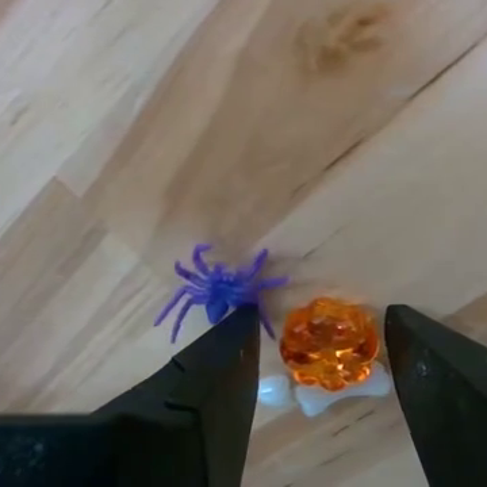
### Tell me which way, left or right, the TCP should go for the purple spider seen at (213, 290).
left

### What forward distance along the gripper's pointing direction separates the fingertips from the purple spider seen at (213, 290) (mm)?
~6 millimetres

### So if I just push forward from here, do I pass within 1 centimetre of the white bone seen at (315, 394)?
no

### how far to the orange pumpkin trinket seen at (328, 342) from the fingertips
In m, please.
~0.005 metres

